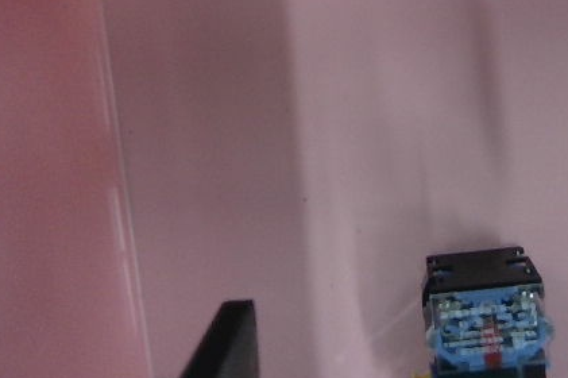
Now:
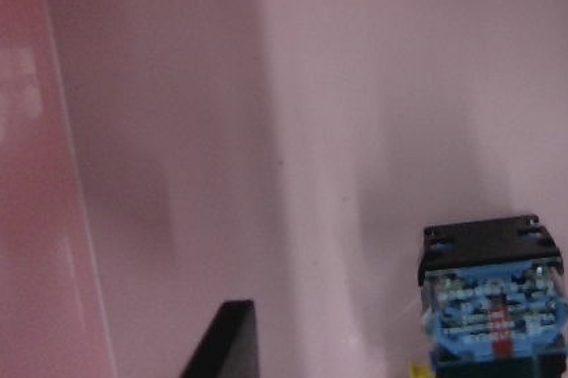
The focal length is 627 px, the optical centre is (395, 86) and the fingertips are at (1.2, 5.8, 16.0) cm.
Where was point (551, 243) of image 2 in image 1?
[533, 271]
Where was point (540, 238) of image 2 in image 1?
[524, 267]
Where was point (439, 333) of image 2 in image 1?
[440, 346]
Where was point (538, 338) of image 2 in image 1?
[523, 351]
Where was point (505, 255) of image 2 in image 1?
[495, 281]
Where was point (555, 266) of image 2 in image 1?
[537, 291]
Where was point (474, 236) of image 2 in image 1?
[469, 265]
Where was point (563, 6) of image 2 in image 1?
[544, 67]
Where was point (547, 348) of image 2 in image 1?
[529, 360]
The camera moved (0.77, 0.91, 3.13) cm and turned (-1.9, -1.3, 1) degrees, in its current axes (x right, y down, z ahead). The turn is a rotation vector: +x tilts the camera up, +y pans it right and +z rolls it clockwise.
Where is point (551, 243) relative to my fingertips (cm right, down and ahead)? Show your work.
In image 1: (533, 271)
Lens distortion: small
Corrected for the turn = (533, 271) rotated by (1.9, 1.3, -1) degrees = (550, 247)
Disparity in y = 247 − 243 = 4 px, too small to triangulate
Depth by eye ≈ 15.3 cm
Right of the camera = (x − centre x) × depth ÷ focal length = (551 − 395) × 15.3 ÷ 627 = 3.8 cm
Down from the camera = (y − centre y) × depth ÷ focal length = (243 − 86) × 15.3 ÷ 627 = 3.8 cm
Offset = (right, down, depth) − fingertips = (3.8, 3.8, 15.3) − (1.2, 5.8, 16.0) = (2.6, -2.0, -0.7) cm
If I closed now, would that point be between the fingertips? no
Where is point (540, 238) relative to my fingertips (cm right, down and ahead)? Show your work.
In image 1: (524, 267)
Lens distortion: small
Corrected for the turn = (524, 267) rotated by (1.9, 1.3, -1) degrees = (541, 243)
Disparity in y = 243 − 238 = 5 px, too small to triangulate
Depth by eye ≈ 15.6 cm
Right of the camera = (x − centre x) × depth ÷ focal length = (540 − 395) × 15.6 ÷ 627 = 3.6 cm
Down from the camera = (y − centre y) × depth ÷ focal length = (238 − 86) × 15.6 ÷ 627 = 3.8 cm
Offset = (right, down, depth) − fingertips = (3.6, 3.8, 15.6) − (1.2, 5.8, 16.0) = (2.4, -2.0, -0.4) cm
If I closed now, would that point be between the fingertips? no
